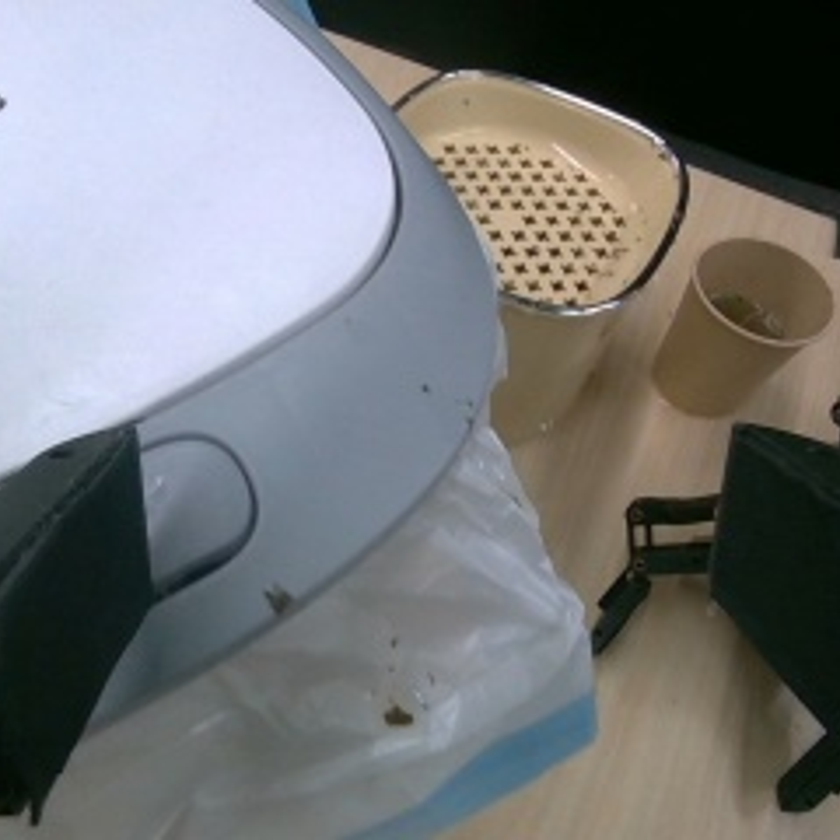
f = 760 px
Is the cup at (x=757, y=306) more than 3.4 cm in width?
Yep.
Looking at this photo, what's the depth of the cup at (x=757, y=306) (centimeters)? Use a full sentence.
From the lens, the cup at (x=757, y=306) is about 42.0 cm away.
